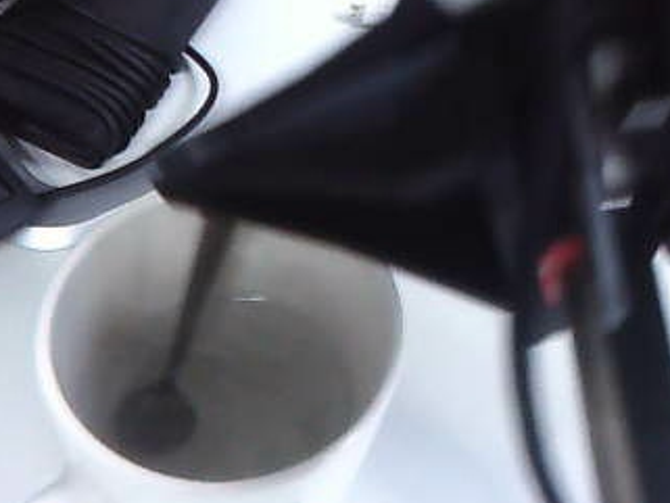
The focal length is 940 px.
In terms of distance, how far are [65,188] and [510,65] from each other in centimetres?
25.5

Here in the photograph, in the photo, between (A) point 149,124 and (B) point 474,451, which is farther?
(A) point 149,124

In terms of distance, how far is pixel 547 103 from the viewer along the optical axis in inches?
6.20

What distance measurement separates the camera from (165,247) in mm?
254

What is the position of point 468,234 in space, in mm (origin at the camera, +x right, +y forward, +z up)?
(28, 196, 3)

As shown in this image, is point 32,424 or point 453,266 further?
point 32,424

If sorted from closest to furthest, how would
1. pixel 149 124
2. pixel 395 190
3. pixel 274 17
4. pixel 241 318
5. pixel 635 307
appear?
pixel 635 307 → pixel 395 190 → pixel 241 318 → pixel 149 124 → pixel 274 17

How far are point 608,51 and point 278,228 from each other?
7.7 centimetres

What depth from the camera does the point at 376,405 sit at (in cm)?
21.2

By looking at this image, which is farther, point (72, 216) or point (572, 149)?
point (72, 216)

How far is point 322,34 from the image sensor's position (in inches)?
18.11

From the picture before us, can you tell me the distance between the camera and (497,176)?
156mm

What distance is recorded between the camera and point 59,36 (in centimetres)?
39.0

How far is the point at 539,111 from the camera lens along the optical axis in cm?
15.6

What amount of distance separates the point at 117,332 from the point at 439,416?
138mm

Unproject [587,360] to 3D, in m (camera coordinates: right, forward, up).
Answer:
(0.042, 0.157, -0.018)

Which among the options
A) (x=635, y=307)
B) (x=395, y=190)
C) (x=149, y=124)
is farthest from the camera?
(x=149, y=124)

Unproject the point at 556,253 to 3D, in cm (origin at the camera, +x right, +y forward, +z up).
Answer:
(3.7, 15.9, 0.0)

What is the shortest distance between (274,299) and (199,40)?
0.694 feet

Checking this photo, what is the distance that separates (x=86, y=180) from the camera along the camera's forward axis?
0.386 metres

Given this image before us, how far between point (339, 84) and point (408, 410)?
0.613ft

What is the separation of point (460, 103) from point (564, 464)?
20.8 centimetres

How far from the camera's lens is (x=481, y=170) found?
16.2cm
